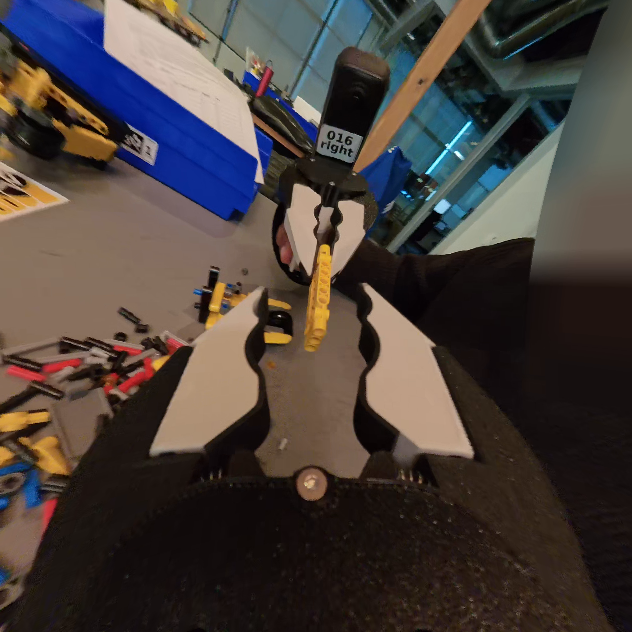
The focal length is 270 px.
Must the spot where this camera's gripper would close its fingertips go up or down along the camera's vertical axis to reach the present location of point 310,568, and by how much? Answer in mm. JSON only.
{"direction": "down", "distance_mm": 54}

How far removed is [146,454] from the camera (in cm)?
6.1

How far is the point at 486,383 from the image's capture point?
0.934ft

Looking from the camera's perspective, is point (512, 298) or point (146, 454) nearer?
point (146, 454)

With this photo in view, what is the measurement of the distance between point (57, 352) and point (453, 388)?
0.711 ft

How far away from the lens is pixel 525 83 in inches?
116.79

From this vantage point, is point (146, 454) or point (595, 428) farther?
point (595, 428)

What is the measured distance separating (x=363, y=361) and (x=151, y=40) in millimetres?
608

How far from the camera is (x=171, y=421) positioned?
0.068m

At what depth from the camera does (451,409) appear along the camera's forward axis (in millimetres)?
71

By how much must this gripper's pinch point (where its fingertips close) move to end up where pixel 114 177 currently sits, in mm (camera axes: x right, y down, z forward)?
(-239, -150, 162)

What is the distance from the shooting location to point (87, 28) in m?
0.372

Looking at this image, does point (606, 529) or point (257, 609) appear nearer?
point (257, 609)

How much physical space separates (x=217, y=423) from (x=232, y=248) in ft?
1.088

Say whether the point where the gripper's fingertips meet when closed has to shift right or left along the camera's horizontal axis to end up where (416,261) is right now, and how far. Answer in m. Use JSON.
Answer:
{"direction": "right", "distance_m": 0.180}

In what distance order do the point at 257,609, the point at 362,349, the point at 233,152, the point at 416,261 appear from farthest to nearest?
the point at 416,261 > the point at 233,152 > the point at 362,349 > the point at 257,609

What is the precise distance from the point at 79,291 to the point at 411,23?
5.360m

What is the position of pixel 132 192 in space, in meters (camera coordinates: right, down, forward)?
(-0.219, -0.147, 0.316)

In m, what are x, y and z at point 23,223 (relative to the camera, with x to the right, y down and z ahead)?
(-0.229, -0.073, 0.208)

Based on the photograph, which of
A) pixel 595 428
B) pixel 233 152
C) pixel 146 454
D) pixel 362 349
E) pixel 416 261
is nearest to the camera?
pixel 146 454

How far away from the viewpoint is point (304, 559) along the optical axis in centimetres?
4.3

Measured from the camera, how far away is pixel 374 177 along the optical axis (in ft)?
5.885

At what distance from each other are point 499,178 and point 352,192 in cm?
515.7

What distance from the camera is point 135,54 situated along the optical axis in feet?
1.328

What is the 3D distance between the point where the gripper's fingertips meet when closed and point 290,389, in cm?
13.3

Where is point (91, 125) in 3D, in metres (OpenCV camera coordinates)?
(-0.234, -0.198, 0.276)

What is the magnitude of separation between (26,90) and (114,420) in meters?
0.329
